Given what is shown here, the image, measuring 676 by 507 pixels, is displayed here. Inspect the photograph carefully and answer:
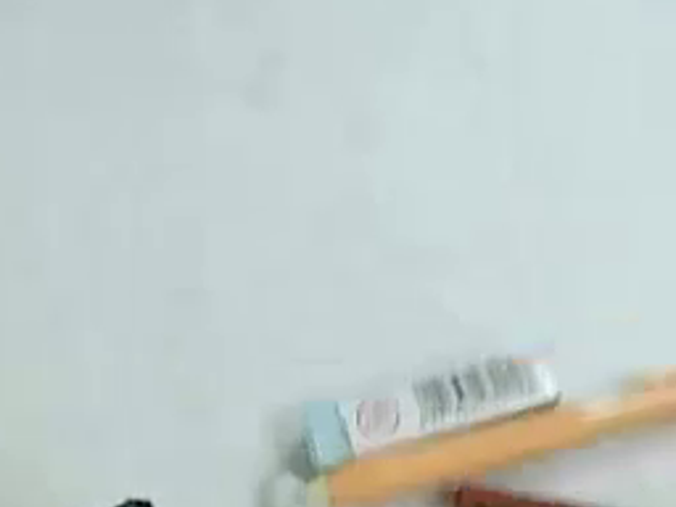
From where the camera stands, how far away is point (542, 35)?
39.0cm

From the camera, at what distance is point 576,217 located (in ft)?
1.166

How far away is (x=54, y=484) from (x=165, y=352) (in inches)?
1.91

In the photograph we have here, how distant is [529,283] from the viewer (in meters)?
0.343

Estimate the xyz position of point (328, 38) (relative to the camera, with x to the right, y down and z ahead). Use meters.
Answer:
(-0.003, -0.069, 0.392)

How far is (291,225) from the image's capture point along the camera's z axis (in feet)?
1.161

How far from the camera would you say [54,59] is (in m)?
0.383

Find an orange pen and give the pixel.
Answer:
(640, 405)

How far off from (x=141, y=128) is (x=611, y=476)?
17.4 cm

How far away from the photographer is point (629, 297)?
0.341 metres

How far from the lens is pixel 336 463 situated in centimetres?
30.6

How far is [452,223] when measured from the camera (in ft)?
1.162

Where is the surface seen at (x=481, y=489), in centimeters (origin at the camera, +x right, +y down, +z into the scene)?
(3.7, 6.1, 30.7)

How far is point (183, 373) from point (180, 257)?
3.8cm

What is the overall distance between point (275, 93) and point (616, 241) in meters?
0.114

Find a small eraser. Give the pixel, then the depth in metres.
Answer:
[429,405], 0.312 metres
